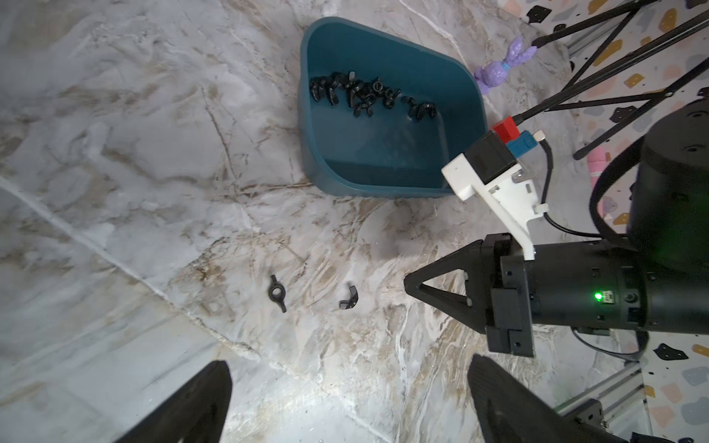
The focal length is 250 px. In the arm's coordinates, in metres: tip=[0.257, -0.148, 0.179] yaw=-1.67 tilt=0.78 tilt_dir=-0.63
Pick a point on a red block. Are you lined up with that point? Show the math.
Red block: at (506, 128)
Spot straight below the gripper: (273, 316)
Gap right in the picture ≈ 0.345 m
Gap up in the picture ≈ 0.257 m
Picture right, in the arm's axes = (cos(yaw), sin(yaw)) = (cos(-1.67), sin(-1.67)) = (-0.099, -0.995)
Picture up, in the arm's axes = (-sin(yaw), cos(yaw)) = (0.995, -0.099)
Move = gap right × picture right + gap up × picture up = 0.345 × (-0.099, -0.995) + 0.257 × (0.995, -0.099) = (0.222, -0.369) m
Goal = tip + move = (0.257, -0.148) + (0.222, -0.369) = (0.479, -0.517) m
Distance to move = √(0.222² + (-0.369)²) = 0.431 m
Lined up (within 0.02 m)? 0.431 ≥ 0.02, so no
